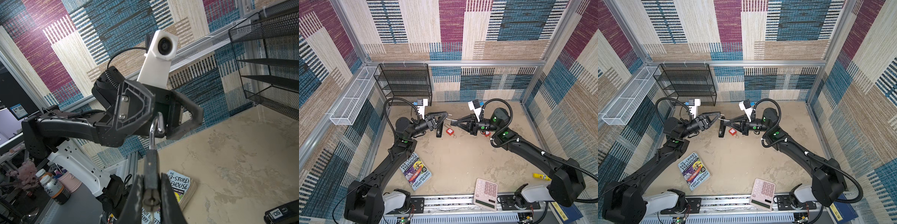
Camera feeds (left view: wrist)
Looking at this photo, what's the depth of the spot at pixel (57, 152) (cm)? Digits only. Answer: 37.9
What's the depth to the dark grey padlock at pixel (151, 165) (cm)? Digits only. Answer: 9.3
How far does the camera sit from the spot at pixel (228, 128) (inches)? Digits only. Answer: 23.9
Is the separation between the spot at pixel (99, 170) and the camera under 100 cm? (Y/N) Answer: Y
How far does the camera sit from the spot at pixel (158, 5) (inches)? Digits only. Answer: 21.3
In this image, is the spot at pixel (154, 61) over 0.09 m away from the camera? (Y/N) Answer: Y
